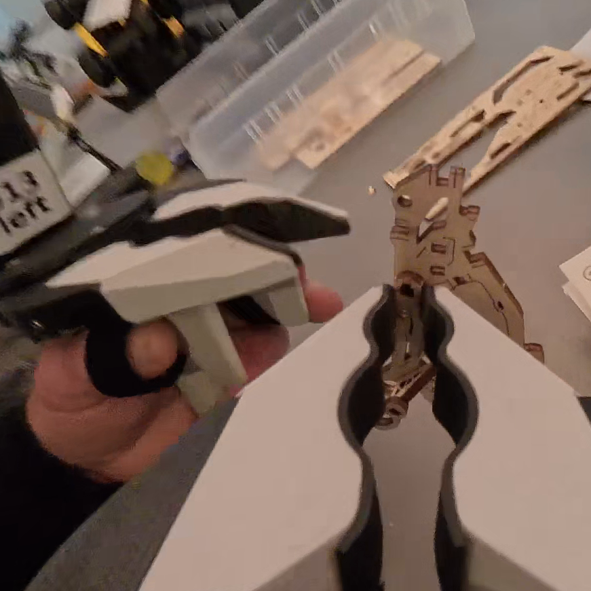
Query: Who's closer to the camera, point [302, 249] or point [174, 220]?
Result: Point [174, 220].
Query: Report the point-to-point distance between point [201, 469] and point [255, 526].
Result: 0.6 inches.
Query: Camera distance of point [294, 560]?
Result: 2.6 inches.
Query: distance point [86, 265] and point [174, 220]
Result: 1.4 inches.
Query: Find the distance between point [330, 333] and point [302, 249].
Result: 14.0 inches.
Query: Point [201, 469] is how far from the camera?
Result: 3.2 inches.
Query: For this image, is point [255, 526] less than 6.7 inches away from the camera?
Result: Yes.
